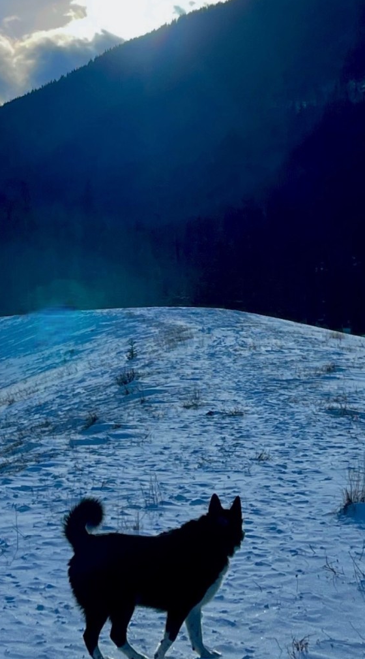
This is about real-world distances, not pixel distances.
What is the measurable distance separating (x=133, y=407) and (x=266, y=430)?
395 centimetres

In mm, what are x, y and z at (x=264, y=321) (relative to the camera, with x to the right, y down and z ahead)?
(3698, -323, 28385)

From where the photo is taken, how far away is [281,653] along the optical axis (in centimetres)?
536

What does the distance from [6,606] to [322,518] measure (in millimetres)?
3976

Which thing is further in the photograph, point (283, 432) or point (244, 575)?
point (283, 432)

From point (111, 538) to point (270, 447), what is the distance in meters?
6.60

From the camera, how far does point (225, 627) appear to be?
600 cm

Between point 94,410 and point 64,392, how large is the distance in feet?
10.4

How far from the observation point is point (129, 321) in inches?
1166

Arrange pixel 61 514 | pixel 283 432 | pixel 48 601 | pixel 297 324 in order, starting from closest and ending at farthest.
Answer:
pixel 48 601
pixel 61 514
pixel 283 432
pixel 297 324

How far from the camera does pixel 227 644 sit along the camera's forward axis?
567 cm

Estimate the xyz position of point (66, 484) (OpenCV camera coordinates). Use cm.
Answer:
(-185, 255, 1066)

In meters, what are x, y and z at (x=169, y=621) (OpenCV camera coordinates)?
(-0.10, 2.51, 5.50)

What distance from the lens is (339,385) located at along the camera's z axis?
16.3 metres

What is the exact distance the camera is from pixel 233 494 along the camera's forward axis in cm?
948

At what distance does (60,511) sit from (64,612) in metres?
3.09

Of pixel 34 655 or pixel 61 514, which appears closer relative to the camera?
pixel 34 655

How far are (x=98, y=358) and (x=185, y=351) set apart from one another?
349 centimetres

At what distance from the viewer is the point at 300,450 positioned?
11.5m

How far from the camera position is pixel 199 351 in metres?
21.4

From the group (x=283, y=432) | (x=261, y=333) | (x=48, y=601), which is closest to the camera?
(x=48, y=601)

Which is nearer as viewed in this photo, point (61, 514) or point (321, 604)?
point (321, 604)

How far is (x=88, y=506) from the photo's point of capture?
5.66 meters
